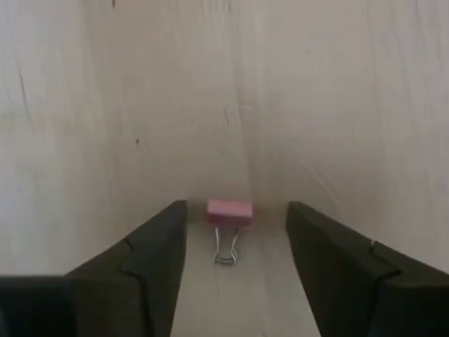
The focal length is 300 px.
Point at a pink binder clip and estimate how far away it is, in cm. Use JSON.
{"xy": [230, 213], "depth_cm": 10.4}
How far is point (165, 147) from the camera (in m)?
0.104
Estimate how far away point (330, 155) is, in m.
0.101
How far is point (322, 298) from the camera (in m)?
0.081
